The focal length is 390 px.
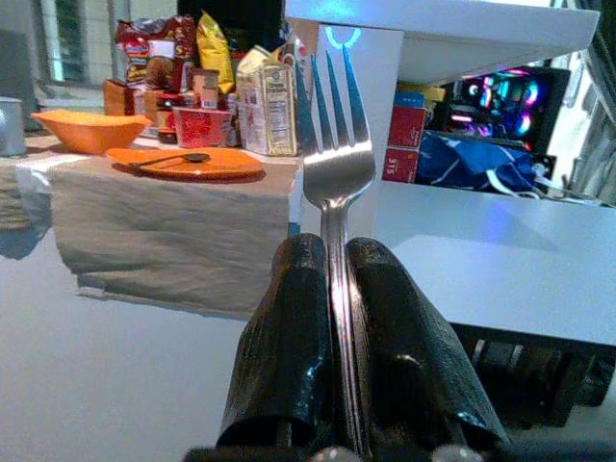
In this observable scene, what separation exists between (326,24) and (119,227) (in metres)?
0.371

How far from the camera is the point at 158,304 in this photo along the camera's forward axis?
0.580 m

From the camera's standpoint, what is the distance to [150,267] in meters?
0.550

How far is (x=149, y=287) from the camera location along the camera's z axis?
0.562 metres

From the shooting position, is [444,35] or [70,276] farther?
[70,276]

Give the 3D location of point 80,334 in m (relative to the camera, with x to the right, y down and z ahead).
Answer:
(-0.364, 0.168, 0.620)

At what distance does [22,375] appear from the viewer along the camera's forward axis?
26.18 inches

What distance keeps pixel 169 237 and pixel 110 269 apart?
0.105m

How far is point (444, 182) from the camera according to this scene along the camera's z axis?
46.20 inches

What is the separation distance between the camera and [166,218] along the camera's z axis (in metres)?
0.519

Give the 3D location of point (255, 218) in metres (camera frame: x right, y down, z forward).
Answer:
(-0.069, -0.012, 0.507)

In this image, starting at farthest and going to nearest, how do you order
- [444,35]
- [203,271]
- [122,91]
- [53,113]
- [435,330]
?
[122,91] → [53,113] → [203,271] → [444,35] → [435,330]

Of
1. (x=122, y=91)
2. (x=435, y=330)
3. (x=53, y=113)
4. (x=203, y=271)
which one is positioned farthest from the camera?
(x=122, y=91)

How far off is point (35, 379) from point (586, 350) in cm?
81.3

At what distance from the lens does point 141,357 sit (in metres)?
0.620

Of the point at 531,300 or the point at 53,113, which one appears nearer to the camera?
the point at 531,300

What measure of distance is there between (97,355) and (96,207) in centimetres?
26.4

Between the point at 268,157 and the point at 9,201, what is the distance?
1.448 ft

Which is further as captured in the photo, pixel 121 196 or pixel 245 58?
pixel 245 58

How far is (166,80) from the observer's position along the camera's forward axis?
2.924 feet

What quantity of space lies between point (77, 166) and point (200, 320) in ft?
0.911

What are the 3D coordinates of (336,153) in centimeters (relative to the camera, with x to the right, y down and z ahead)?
(0.8, -2.3, 12.2)

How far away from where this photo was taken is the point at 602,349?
42.1 centimetres
